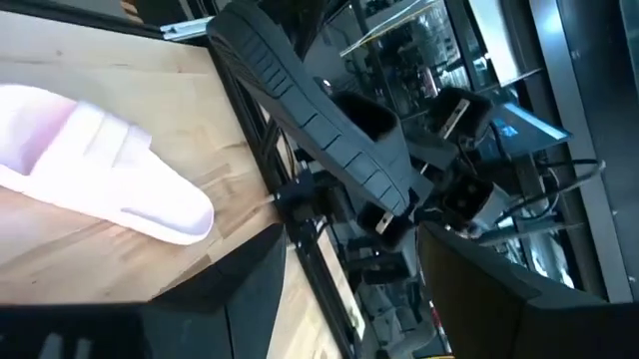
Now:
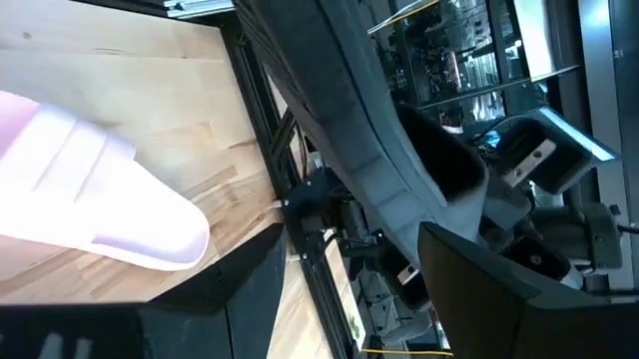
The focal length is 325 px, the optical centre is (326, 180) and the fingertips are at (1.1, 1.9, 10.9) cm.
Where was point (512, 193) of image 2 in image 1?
[444, 143]
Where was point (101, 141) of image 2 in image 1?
[125, 128]
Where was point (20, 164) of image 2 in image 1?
[69, 141]
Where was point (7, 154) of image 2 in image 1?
[59, 135]
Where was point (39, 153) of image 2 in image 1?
[82, 134]
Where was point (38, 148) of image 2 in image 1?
[81, 130]
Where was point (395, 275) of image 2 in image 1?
[374, 230]
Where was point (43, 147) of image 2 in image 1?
[84, 130]
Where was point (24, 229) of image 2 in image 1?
[69, 198]
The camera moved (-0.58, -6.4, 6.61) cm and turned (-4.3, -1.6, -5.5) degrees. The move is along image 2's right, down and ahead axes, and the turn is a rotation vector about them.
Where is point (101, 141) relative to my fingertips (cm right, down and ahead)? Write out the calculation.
In image 1: (125, 128)
Lens distortion: small
With the camera's turn undone = (125, 128) rotated by (4.3, 1.6, 5.5) degrees = (141, 85)
Shift in y = 85 - 141 = -56 px
Pixels from centre = 85 - 180 = -95 px
Depth = (focal length × move down - pixels from centre × move ahead) / shift = (325 × (-6.4) - (-95) × 6.61) / (-56) = (-2080 - (-627.95)) / (-56) = -1452.05 / (-56) = 25.9 cm
Right of the camera ≈ -18.2 cm
Down from the camera ≈ -3.2 cm
Offset = (right, down, depth) - fingertips = (-18.2, -3.2, 25.9) - (1.1, 1.9, 10.9) = (-19.3, -5.1, 15.0) cm
Would the fingertips close on that exact spot? no
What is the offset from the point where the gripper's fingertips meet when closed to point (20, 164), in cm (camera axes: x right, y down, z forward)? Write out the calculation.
In image 1: (69, 141)
Lens distortion: small
With the camera's turn undone = (69, 141) rotated by (4.3, 1.6, 5.5) degrees = (86, 93)
Shift in y = 93 - 164 = -71 px
Pixels from centre = 93 - 180 = -87 px
Depth = (focal length × move down - pixels from centre × move ahead) / shift = (325 × (-6.4) - (-87) × 6.61) / (-71) = (-2080 - (-575.07)) / (-71) = -1504.93 / (-71) = 21.2 cm
Right of the camera ≈ -20.2 cm
Down from the camera ≈ -1.1 cm
Offset = (right, down, depth) - fingertips = (-20.2, -1.1, 21.2) - (1.1, 1.9, 10.9) = (-21.3, -3.0, 10.3) cm
Would the fingertips close on that exact spot? no
